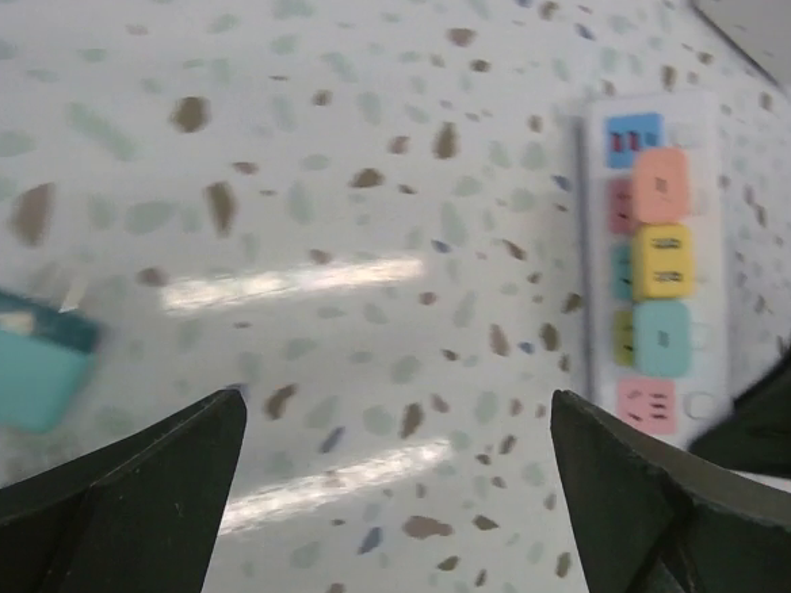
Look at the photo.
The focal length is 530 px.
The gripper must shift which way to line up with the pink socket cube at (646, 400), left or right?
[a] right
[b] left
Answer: [a]
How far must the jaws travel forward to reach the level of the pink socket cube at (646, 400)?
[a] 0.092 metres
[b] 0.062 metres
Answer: [a]
